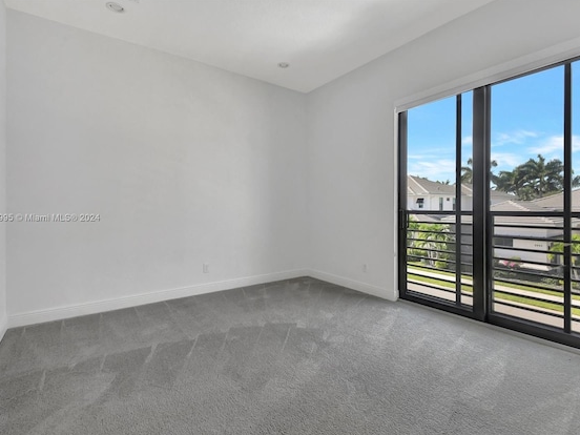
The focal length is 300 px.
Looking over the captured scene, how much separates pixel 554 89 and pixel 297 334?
286 centimetres

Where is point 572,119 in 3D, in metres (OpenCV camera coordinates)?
(2.12, -0.74, 2.20)

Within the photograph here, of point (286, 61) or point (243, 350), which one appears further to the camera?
point (286, 61)

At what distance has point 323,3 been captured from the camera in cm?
266

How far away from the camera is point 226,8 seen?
276cm

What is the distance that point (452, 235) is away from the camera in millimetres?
2979

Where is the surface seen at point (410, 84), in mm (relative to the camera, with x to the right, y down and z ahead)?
(1313, -1442, 3257)

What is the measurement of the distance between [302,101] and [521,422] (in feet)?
14.7

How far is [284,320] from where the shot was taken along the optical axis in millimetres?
2932

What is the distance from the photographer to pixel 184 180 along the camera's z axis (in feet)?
12.3

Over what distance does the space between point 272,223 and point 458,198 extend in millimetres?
2482

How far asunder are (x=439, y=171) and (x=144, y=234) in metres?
3.30

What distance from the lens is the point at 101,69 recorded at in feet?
10.7

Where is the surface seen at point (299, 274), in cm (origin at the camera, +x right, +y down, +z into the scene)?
(16, 89, 472)

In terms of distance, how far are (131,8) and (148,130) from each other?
1155 millimetres

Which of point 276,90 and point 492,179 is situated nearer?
point 492,179

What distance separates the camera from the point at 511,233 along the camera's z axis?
2552 mm

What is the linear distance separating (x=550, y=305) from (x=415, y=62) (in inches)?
103

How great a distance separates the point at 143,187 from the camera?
349 centimetres

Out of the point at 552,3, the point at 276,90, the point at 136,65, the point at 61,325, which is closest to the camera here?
the point at 552,3

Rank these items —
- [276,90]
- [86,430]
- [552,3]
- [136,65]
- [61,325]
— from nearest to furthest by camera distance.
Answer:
[86,430], [552,3], [61,325], [136,65], [276,90]

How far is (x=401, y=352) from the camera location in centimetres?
226

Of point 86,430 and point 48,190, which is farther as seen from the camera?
point 48,190
